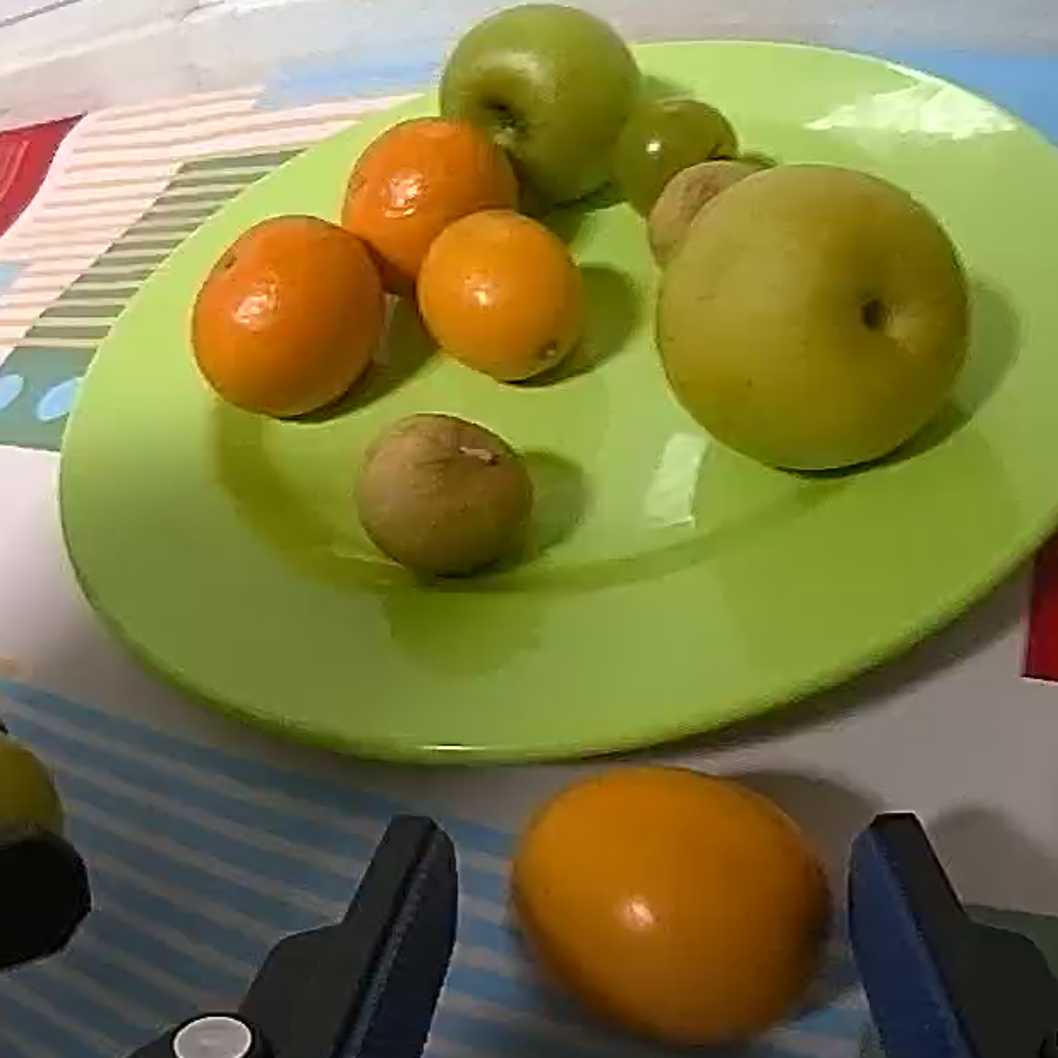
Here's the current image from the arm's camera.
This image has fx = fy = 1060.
Comparing the orange fruit @ [669, 904] and the large pear, the physically smaller object is the orange fruit.
Pushing the green apple to the large pear moves it, in depth from the camera, closer
direction to move the orange fruit @ [669, 904] to reach the green plate @ [1046, 407], left or right: right
If the robot picked up the green apple, it would carry it to the large pear by moving it to the right in the frame.
the depth move for the orange fruit @ [669, 904] to reach the green apple, relative to the camera, is farther
the orange fruit @ [669, 904] is the destination; in depth from the camera, the green plate @ [1046, 407] goes closer
